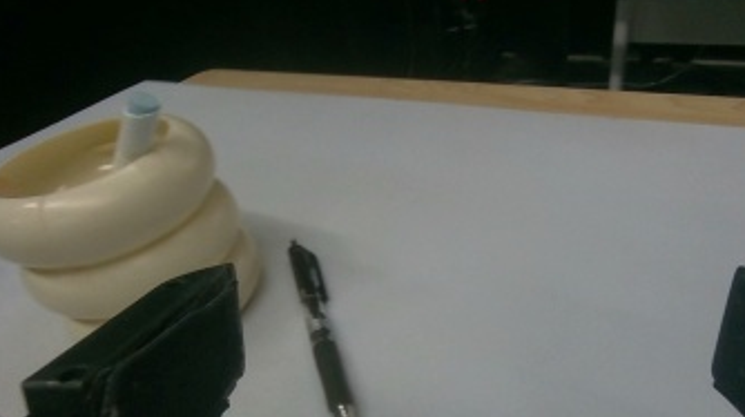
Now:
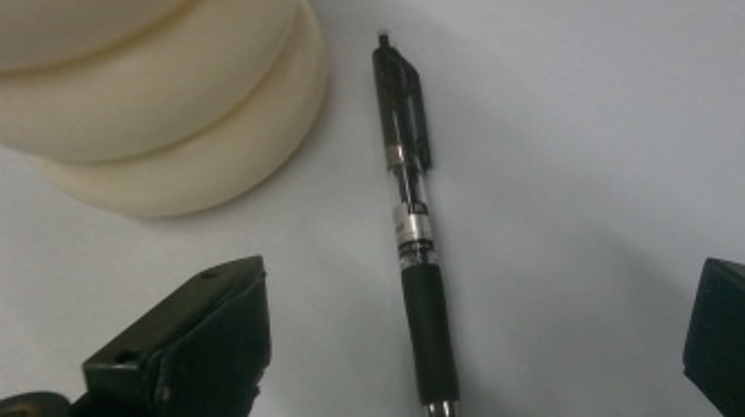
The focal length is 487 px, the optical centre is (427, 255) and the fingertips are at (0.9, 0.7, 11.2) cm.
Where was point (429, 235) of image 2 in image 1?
[328, 328]
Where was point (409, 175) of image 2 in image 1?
[312, 301]
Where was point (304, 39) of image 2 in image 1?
[245, 246]
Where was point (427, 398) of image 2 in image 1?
[332, 406]
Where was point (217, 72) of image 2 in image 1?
[195, 255]
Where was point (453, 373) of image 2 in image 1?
[350, 394]
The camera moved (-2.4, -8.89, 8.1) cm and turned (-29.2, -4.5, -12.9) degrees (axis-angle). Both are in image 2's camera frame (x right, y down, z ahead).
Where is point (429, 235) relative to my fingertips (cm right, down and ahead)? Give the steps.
Same point in image 1: (328, 328)
Lens distortion: small
Corrected for the turn = (328, 328) rotated by (29.2, 4.5, 12.9) degrees = (377, 52)
Parallax in y = 52 - 235 = -183 px
Pixels from centre = 52 - 255 = -203 px
Depth = (focal length * move down - pixels from centre * move ahead) / parallax = (487 * (-8.89) - (-203) * 8.1) / (-183) = (-4329.43 - (-1644.3)) / (-183) = -2685.13 / (-183) = 14.7 cm
Right of the camera = (x - centre x) * depth / focal length = (429 - 427) * 14.7 / 487 = 0.1 cm
Down from the camera = (y - centre y) * depth / focal length = (235 - 255) * 14.7 / 487 = -0.6 cm
From the fingertips = (right, down, depth) - fingertips = (0.1, -0.6, 14.7) - (0.9, 0.7, 11.2) = (-0.8, -1.3, 3.5) cm
Between the fingers? no
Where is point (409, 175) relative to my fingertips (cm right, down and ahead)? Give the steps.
Same point in image 1: (312, 301)
Lens distortion: small
Corrected for the turn = (312, 301) rotated by (29.2, 4.5, 12.9) degrees = (365, 17)
Parallax in y = 17 - 175 = -158 px
Pixels from centre = 17 - 255 = -238 px
Depth = (focal length * move down - pixels from centre * move ahead) / parallax = (487 * (-8.89) - (-238) * 8.1) / (-158) = (-4329.43 - (-1927.8)) / (-158) = -2401.63 / (-158) = 15.2 cm
Right of the camera = (x - centre x) * depth / focal length = (409 - 427) * 15.2 / 487 = -0.6 cm
Down from the camera = (y - centre y) * depth / focal length = (175 - 255) * 15.2 / 487 = -2.5 cm
From the fingertips = (right, down, depth) - fingertips = (-0.6, -2.5, 15.2) - (0.9, 0.7, 11.2) = (-1.5, -3.2, 4.0) cm
Between the fingers? no
